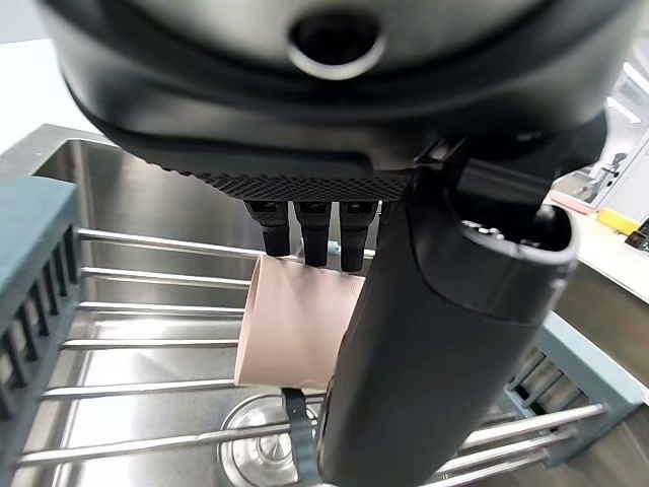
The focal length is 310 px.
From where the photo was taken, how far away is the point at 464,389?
2.93 inches

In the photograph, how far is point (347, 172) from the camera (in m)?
0.07

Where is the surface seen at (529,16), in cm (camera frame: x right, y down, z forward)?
(2.5, -3.2, 4.0)

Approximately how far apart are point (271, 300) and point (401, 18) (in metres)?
0.13

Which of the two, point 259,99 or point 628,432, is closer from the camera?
point 259,99

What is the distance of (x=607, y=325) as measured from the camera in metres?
0.46

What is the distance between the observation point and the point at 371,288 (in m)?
0.08

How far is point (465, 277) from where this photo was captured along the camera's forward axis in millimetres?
62

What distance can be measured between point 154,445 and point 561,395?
0.28 metres

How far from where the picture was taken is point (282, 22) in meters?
0.04

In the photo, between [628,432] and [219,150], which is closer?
[219,150]

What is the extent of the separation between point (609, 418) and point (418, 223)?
26.2 centimetres

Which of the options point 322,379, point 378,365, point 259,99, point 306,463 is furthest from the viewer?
point 322,379

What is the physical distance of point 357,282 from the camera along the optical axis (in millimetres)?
171

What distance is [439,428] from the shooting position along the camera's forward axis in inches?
3.22

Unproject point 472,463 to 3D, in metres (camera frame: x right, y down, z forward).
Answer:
(0.079, 0.124, 0.185)

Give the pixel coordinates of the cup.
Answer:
(294, 326)

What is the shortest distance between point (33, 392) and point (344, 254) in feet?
0.51
